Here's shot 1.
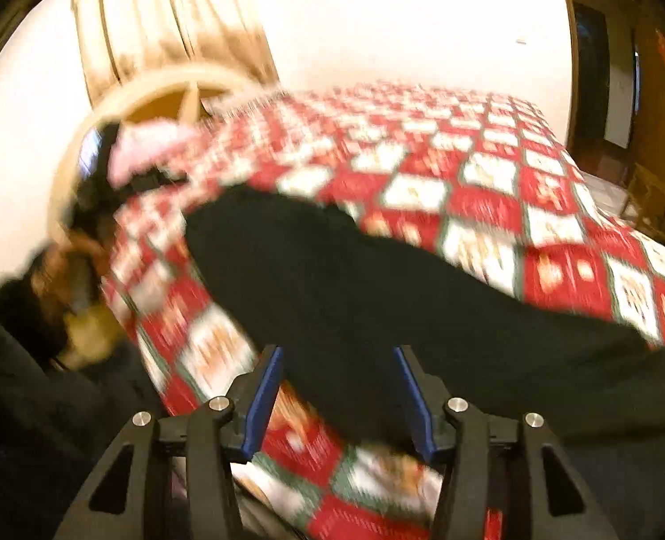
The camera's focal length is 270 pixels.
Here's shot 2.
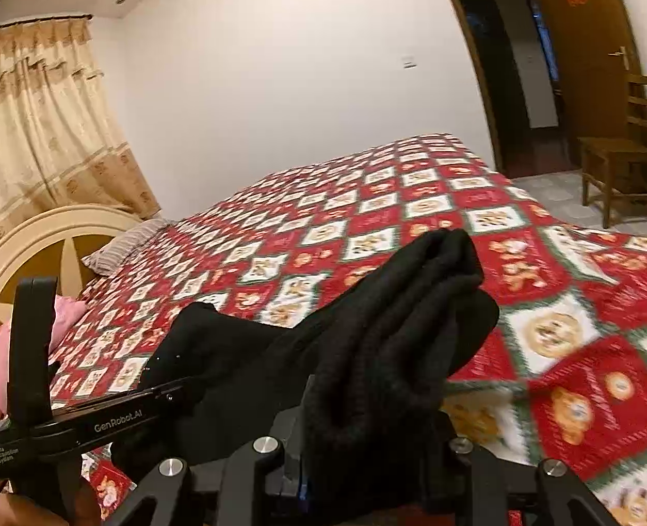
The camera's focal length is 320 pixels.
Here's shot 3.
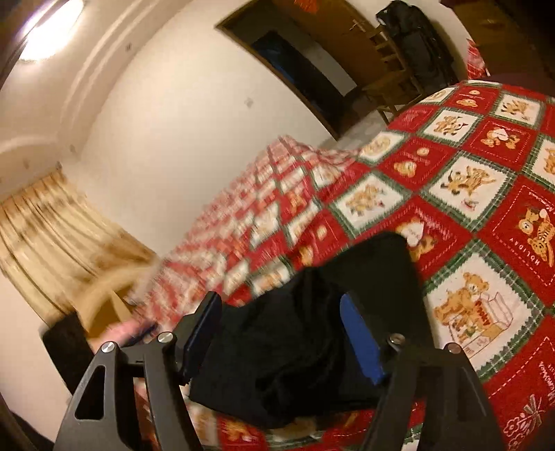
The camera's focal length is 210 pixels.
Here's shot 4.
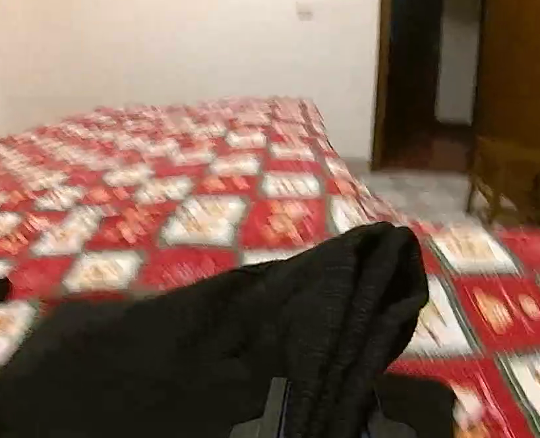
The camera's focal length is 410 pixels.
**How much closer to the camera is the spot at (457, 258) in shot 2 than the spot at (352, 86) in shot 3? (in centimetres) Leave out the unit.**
307.4

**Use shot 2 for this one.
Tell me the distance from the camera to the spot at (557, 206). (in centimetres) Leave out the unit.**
154.1

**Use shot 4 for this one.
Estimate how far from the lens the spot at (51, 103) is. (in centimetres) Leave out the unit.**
223.2

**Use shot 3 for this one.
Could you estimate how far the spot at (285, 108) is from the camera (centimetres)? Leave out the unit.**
206.0

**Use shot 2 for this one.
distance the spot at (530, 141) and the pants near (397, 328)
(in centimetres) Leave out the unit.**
414.8

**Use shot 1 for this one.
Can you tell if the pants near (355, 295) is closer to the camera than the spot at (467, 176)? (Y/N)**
Y

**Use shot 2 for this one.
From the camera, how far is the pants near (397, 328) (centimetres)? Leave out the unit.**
8.7

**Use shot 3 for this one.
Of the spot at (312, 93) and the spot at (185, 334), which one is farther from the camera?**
spot at (312, 93)

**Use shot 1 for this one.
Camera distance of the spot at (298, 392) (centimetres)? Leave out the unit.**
18.0

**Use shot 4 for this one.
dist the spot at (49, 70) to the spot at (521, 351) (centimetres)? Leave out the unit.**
269.0

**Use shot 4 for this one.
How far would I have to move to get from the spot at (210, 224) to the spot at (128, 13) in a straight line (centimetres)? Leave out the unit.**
219.1

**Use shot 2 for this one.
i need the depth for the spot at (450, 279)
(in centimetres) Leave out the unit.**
9.1

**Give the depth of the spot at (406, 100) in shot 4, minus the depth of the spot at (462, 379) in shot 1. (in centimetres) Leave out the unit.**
363.1

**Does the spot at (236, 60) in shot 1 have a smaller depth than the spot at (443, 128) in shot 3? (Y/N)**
N

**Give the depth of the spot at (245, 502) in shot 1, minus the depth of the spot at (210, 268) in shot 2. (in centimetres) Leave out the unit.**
-54.4

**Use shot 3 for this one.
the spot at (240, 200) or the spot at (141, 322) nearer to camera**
spot at (240, 200)

